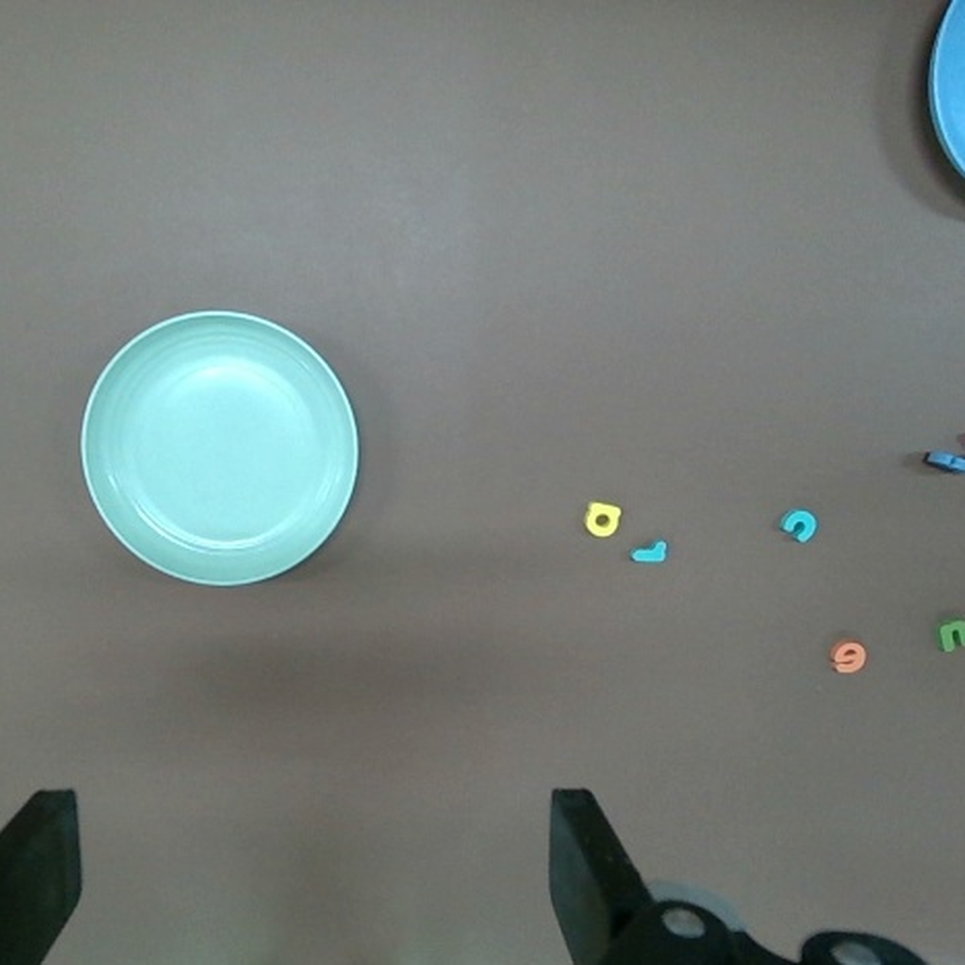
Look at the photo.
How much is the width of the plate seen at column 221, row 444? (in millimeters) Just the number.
197
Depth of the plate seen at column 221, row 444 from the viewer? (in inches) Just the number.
23.3
